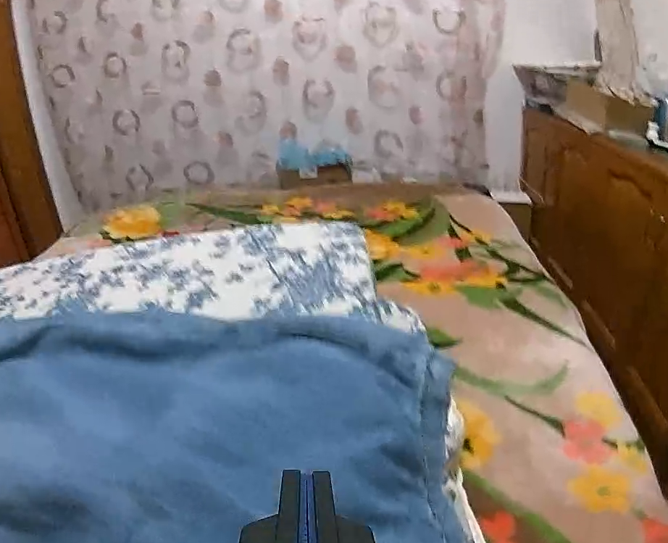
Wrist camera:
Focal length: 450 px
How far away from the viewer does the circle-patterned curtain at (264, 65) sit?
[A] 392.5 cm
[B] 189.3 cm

[B] 189.3 cm

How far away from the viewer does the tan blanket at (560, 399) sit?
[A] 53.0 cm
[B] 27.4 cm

[A] 53.0 cm

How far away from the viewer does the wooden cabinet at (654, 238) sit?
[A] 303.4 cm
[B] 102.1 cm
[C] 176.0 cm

[B] 102.1 cm

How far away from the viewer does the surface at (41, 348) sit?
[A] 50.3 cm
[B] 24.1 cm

[B] 24.1 cm

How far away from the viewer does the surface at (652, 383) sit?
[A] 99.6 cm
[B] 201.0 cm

[A] 99.6 cm

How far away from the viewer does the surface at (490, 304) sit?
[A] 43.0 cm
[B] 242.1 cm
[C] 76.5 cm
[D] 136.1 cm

[C] 76.5 cm

